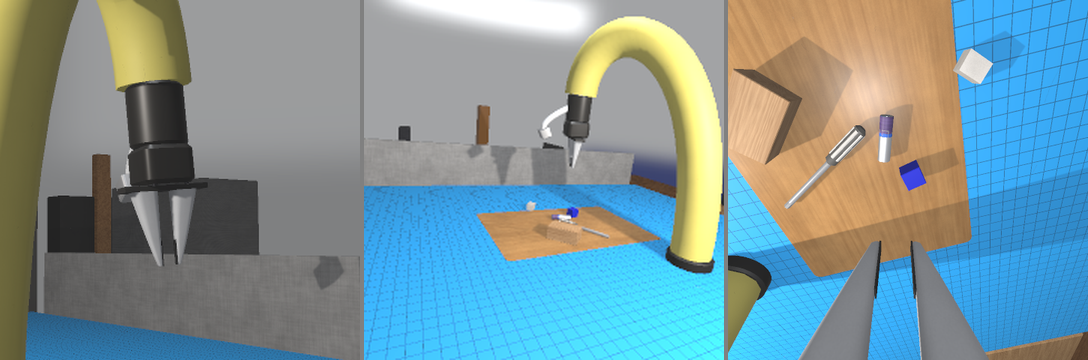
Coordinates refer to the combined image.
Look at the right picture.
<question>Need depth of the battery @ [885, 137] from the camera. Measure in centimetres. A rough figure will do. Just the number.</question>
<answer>21</answer>
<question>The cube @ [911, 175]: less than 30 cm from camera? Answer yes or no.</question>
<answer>yes</answer>
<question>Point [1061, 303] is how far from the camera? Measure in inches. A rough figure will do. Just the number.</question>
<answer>17</answer>
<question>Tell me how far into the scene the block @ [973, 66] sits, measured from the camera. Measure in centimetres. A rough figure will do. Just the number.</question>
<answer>18</answer>
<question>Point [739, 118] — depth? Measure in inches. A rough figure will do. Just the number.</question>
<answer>6</answer>
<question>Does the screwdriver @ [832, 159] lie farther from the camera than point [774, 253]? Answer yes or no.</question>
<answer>no</answer>
